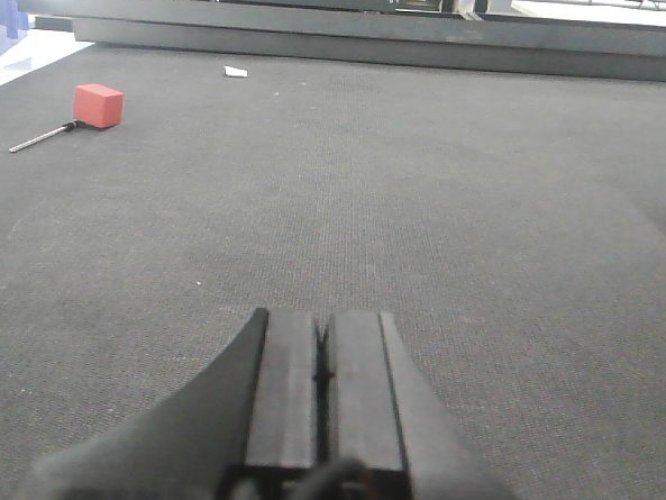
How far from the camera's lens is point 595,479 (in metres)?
0.246

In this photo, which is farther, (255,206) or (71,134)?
(71,134)

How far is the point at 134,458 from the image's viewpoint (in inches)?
2.59

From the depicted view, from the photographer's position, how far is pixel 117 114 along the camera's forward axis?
1.937 feet

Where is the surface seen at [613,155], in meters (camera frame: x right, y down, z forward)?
(0.307, -0.104, 0.623)

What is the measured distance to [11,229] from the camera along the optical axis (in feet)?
1.271

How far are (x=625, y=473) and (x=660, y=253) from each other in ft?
0.779

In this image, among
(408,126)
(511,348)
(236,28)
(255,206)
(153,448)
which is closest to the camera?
(153,448)

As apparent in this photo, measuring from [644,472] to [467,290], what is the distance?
0.143 metres

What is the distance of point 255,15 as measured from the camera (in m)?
0.948

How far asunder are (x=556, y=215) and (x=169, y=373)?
349 mm

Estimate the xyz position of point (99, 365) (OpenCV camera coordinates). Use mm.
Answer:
(-117, 58, 278)

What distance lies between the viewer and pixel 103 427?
252mm

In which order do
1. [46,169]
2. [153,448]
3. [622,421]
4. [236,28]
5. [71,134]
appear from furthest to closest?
[236,28]
[71,134]
[46,169]
[622,421]
[153,448]

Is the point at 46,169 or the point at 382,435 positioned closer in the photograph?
the point at 382,435

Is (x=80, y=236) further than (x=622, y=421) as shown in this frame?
Yes

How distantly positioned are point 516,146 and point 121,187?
422 millimetres

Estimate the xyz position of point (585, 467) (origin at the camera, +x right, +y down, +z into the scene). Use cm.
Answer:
(10.9, 9.4, 25.1)

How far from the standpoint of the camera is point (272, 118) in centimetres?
65.5

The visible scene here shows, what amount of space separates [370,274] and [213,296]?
10.4 centimetres

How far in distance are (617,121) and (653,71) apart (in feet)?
1.099

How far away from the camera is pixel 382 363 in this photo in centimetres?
9.7

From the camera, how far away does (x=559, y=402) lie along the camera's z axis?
0.931 ft
